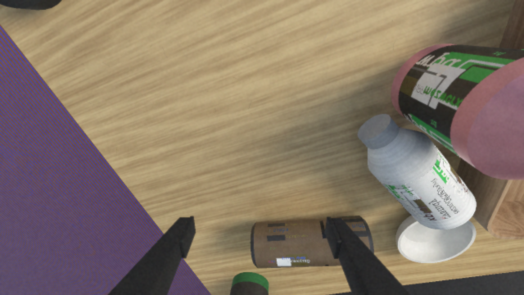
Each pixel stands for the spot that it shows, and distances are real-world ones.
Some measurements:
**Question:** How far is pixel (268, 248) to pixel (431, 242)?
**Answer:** about 21.0 cm

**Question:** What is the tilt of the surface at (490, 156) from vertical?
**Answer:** about 37°

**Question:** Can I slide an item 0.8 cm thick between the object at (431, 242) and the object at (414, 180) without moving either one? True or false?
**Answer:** true

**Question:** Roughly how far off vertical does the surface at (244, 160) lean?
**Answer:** about 90°

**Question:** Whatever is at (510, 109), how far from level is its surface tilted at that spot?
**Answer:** about 53°

